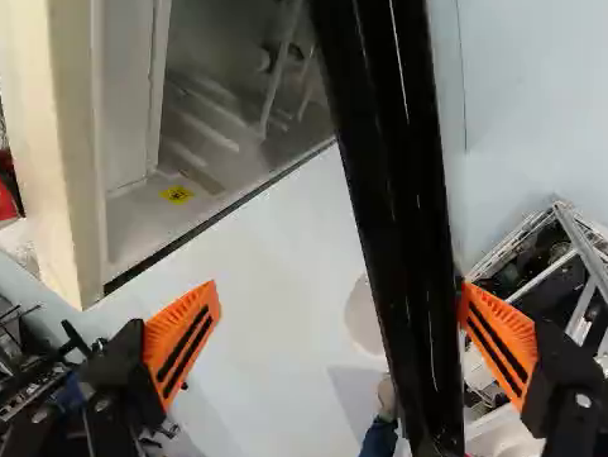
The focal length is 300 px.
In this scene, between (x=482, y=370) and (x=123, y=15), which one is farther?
(x=482, y=370)

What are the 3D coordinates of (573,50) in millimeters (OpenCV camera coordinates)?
(603, -402, 592)

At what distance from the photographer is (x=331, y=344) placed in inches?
56.67

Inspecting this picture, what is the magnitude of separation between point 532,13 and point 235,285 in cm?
148.1

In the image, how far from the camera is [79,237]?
25.2 cm

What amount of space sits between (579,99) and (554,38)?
15.3 cm

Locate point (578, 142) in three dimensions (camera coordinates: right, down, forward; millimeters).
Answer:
(677, -213, 659)

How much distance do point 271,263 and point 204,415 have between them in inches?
75.80

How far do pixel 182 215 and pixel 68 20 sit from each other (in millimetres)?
250

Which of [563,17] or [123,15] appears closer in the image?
[123,15]

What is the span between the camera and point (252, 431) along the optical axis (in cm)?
232.1

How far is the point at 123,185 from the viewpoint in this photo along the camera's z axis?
14.56 inches

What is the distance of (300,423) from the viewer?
1942 mm

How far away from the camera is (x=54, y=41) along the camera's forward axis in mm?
164

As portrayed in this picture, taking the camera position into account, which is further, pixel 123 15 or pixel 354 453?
pixel 354 453

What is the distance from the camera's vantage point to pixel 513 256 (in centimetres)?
80.2

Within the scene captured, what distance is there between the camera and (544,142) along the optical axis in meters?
0.70
